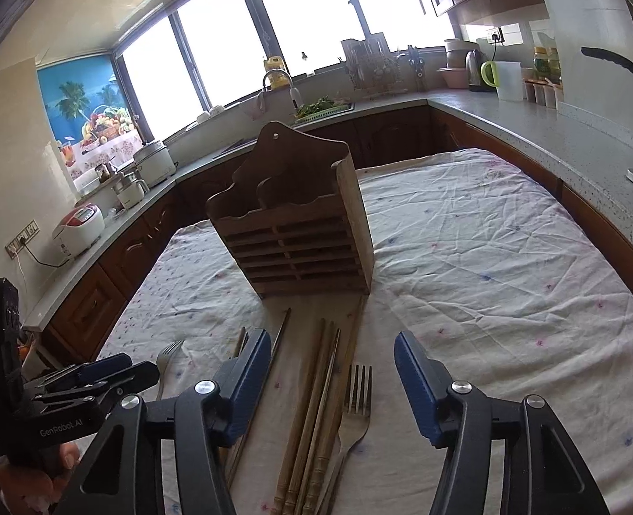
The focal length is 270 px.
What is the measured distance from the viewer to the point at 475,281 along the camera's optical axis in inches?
9.41

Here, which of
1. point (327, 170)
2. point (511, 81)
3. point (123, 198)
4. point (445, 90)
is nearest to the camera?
point (327, 170)

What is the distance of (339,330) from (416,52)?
62.34 inches

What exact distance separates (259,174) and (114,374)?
0.246 m

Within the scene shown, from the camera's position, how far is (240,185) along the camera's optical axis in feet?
1.000

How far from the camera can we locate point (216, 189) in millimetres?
1428

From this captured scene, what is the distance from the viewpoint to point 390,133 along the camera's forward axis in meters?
1.130

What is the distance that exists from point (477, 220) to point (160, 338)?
475 mm

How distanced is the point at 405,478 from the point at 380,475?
1.7 centimetres

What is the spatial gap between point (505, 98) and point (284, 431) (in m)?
1.143

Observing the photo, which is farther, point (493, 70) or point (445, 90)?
point (445, 90)

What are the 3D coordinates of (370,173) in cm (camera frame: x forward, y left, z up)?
(52.0, -10.7, 16.9)

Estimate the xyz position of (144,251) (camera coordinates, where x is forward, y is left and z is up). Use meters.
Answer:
(1.145, 0.858, 0.034)

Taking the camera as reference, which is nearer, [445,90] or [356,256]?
[356,256]

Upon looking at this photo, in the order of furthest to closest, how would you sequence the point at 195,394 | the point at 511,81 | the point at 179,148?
the point at 179,148, the point at 511,81, the point at 195,394

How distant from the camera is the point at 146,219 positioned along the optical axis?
1.190 metres

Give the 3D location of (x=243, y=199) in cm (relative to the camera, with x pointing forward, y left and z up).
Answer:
(30.6, 8.6, 6.9)

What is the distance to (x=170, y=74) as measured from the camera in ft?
5.313

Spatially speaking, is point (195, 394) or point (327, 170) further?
point (327, 170)

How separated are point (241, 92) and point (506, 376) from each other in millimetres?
2209

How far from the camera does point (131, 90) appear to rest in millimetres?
1653

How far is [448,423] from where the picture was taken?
62 mm

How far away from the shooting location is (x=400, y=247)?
12.68 inches
